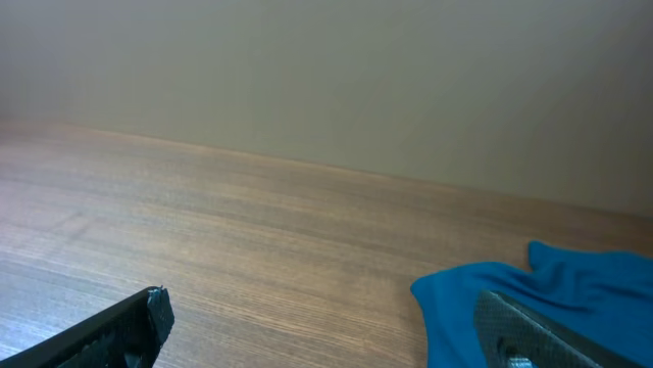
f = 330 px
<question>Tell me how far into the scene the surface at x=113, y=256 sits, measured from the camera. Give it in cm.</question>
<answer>Roughly 37.1 cm.</answer>
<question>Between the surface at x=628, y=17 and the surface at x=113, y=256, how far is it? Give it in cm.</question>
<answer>Roughly 71.6 cm.</answer>
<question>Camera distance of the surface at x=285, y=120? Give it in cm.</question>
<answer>Roughly 61.9 cm.</answer>
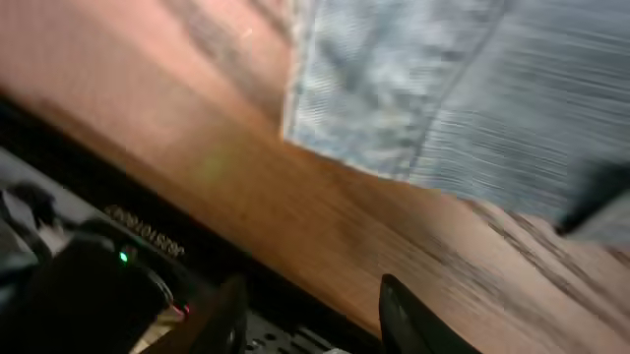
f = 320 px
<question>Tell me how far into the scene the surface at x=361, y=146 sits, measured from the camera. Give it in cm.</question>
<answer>Roughly 11.7 cm.</answer>
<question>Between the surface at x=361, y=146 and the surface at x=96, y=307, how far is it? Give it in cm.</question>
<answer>Roughly 14.3 cm.</answer>
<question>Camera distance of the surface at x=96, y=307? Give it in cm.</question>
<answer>Roughly 14.8 cm.</answer>
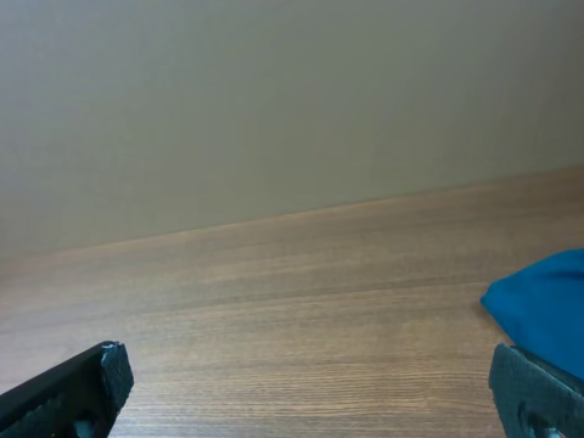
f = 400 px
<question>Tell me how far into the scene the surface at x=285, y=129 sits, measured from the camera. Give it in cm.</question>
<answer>Roughly 58.8 cm.</answer>
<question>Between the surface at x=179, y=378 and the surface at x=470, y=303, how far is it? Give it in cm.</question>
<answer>Roughly 28.0 cm.</answer>
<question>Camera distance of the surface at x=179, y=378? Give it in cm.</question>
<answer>Roughly 37.5 cm.</answer>
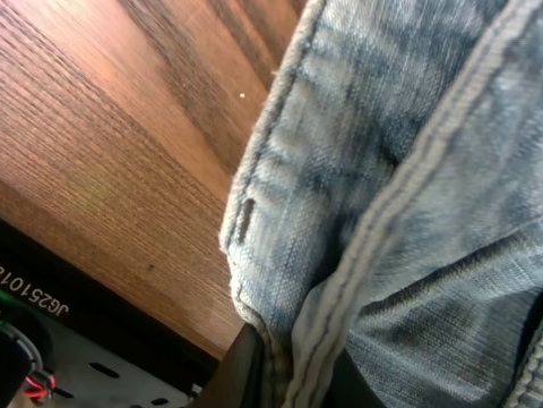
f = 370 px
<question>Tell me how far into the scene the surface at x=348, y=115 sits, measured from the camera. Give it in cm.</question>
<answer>Roughly 11.2 cm.</answer>
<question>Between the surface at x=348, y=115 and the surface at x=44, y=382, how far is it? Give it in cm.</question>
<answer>Roughly 15.2 cm.</answer>
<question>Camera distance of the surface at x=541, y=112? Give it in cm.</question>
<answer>Roughly 10.9 cm.</answer>
